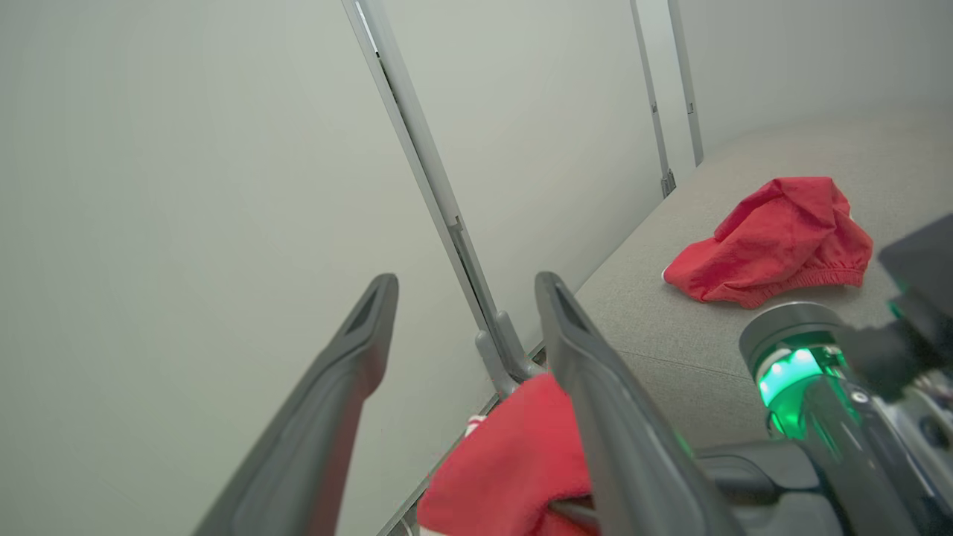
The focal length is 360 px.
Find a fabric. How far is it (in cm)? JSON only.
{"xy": [789, 243], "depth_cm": 37.6}
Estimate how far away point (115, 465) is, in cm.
41.2
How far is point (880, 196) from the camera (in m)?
0.500
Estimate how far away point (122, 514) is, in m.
0.414
